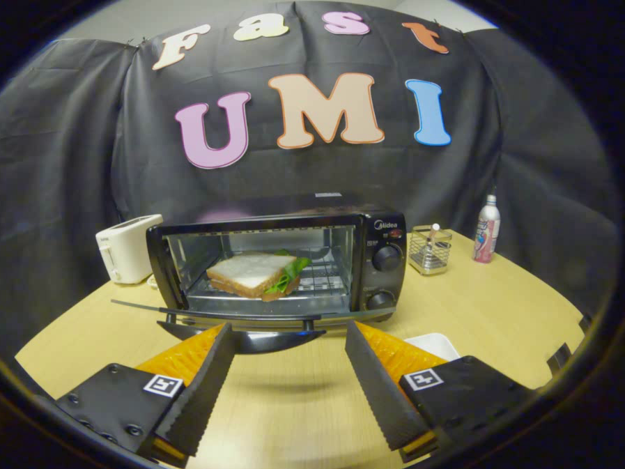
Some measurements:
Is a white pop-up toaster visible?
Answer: yes
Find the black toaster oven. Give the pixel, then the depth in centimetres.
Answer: 276,260, 34.6 cm
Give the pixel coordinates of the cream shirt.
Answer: I can't see the cream shirt here.
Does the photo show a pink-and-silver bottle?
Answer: yes
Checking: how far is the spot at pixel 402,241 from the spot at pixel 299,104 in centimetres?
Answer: My estimate is 63.8 cm.
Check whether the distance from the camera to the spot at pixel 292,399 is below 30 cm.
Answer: yes
